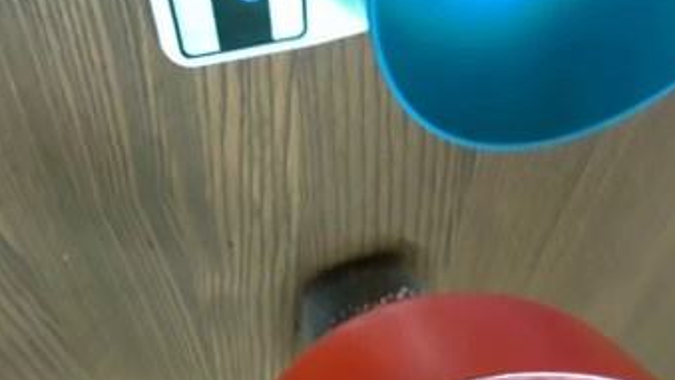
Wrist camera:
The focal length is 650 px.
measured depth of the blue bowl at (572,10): 29.2 cm
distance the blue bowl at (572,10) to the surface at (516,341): 24.2 cm
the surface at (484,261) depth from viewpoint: 52.8 cm
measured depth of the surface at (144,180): 33.9 cm
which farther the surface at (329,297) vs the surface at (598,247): The surface at (598,247)
